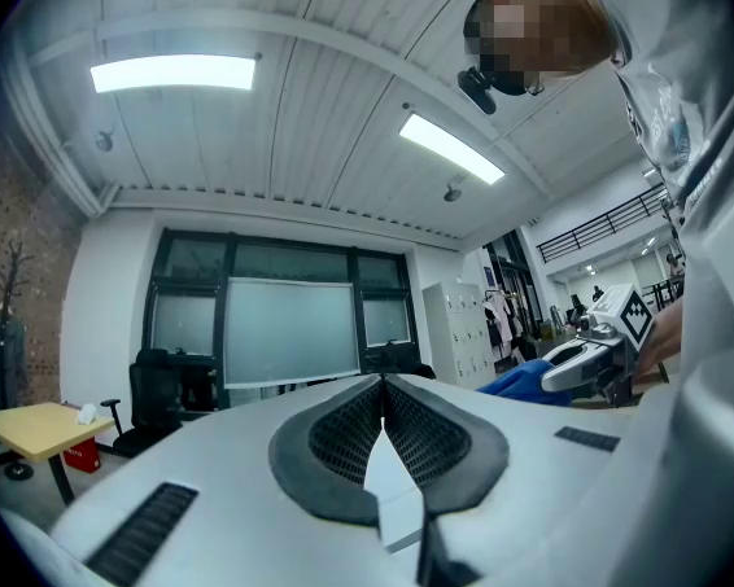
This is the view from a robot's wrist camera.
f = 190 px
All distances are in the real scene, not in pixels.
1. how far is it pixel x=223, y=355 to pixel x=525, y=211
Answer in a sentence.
In the real scene, pixel x=223, y=355 and pixel x=525, y=211 are separated by 14.9 feet, point to point.
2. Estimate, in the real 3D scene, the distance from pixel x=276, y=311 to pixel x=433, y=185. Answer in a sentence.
Pixel x=433, y=185 lies at a distance from pixel x=276, y=311 of about 8.3 feet.
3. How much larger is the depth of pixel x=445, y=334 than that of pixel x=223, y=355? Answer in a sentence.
Pixel x=445, y=334 is farther from the camera than pixel x=223, y=355 by 1.9 feet.
